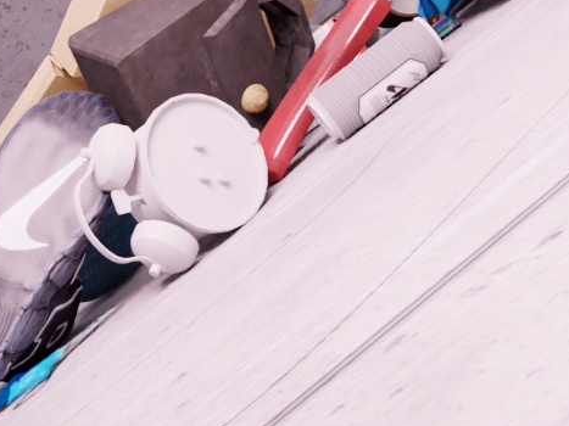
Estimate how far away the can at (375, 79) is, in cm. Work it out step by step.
Endpoints: (319, 123), (436, 33)
True size ≈ 11.2 cm
Size in pixels = √((436 - 319)² + (123 - 33)²) = 148 px
Focal length ≈ 1120 px
Depth = focal length × true size / size in pixels = 1120 × 11.2 / 148 = 84.8 cm
